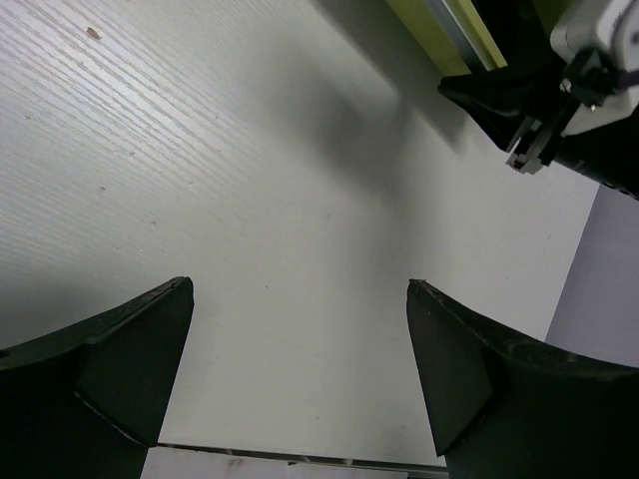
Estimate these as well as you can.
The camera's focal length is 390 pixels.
Q1. Depth reading at the spot at pixel column 140, row 126?
A) 81.1 centimetres
B) 42.5 centimetres
C) 11.7 centimetres
D) 22.3 centimetres
A1. D

Q2. What is the true 3D distance from the spot at pixel column 450, row 20 to the spot at pixel column 314, row 387?
A) 31.2 centimetres
B) 19.4 centimetres
A2. A

Q3. Depth estimate for the spot at pixel column 183, row 377, please.
A) 27.0 centimetres
B) 44.0 centimetres
A3. A

Q4. Quick one: depth of the spot at pixel column 174, row 342?
A) 13.0 centimetres
B) 4.4 centimetres
C) 7.6 centimetres
D) 2.6 centimetres
A4. A

Q5. In this photo, does the spot at pixel column 314, row 387 lie less than 30 centimetres from the point the shot was taken from?
A) Yes
B) No
A5. B

Q6. I'm wondering how far the spot at pixel column 140, row 126 is from the spot at pixel column 174, row 342.
A) 10.1 centimetres
B) 6.9 centimetres
C) 14.6 centimetres
A6. C

